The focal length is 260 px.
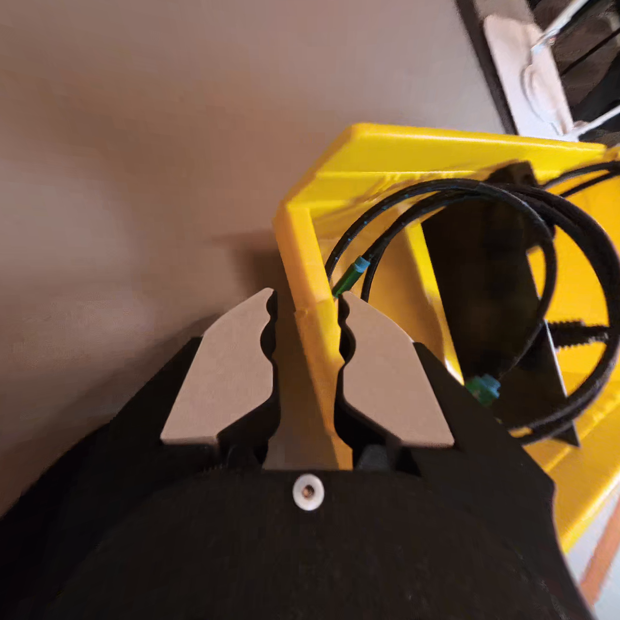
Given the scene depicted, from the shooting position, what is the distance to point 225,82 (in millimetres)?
194

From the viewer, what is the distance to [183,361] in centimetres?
8.3

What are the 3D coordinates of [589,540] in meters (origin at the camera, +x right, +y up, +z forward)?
(0.323, -0.267, 0.301)

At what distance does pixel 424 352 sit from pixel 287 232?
0.099 meters

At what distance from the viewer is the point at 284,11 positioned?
0.731 feet

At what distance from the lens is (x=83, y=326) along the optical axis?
14.5 centimetres

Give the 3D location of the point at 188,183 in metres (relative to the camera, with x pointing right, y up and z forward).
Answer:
(-0.082, 0.086, 0.176)

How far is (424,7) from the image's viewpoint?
0.302m

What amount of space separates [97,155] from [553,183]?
1.049 feet

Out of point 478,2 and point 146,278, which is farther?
point 478,2

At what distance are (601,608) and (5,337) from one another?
1.882 feet

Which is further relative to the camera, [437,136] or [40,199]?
[40,199]

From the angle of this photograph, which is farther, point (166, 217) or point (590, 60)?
point (590, 60)

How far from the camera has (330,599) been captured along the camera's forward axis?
3.8 centimetres

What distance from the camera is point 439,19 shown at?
311mm

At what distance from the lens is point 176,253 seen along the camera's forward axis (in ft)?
0.552

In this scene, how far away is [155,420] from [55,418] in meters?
0.121
